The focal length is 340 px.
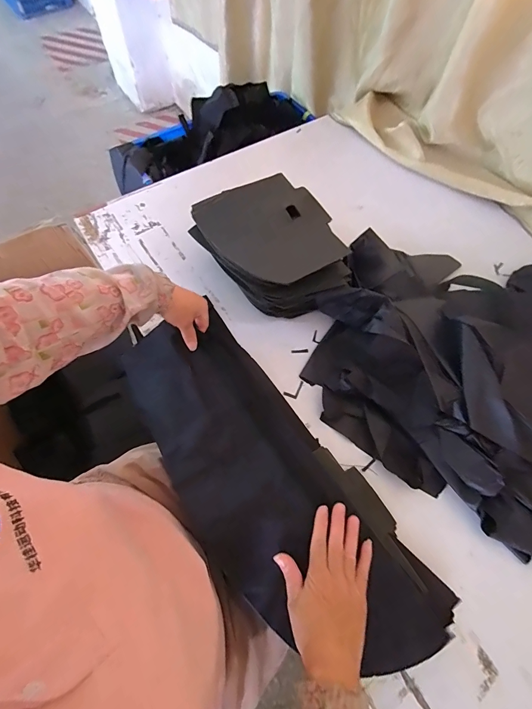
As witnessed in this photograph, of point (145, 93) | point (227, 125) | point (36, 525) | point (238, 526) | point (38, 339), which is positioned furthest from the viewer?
point (145, 93)

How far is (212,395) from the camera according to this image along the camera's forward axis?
543 millimetres

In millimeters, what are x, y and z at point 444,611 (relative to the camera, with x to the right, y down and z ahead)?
(221, 318, 417)

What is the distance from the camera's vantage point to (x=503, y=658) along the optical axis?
0.41 m

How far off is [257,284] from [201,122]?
76.0 cm

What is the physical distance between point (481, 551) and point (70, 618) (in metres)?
0.50

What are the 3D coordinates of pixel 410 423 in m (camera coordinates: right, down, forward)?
(0.217, 0.105, 0.509)

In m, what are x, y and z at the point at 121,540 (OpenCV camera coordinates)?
(-0.129, 0.166, 0.301)

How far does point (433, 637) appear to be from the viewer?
1.293 ft

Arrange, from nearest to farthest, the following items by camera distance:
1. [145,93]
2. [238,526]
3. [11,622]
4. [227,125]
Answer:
[11,622]
[238,526]
[227,125]
[145,93]

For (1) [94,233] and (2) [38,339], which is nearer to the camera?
(2) [38,339]

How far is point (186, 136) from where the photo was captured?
3.365 ft

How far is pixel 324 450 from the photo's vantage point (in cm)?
51.2

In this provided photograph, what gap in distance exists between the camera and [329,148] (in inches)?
31.84

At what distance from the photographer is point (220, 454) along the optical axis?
1.657 feet

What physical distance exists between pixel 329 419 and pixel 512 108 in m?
0.74

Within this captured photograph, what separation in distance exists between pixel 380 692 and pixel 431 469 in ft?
0.89

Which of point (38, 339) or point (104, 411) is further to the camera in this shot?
point (104, 411)

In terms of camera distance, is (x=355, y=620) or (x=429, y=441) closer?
(x=355, y=620)

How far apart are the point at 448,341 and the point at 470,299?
12.4 cm

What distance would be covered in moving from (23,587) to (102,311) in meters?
0.28

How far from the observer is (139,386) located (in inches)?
21.98

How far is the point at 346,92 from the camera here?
99.7 centimetres
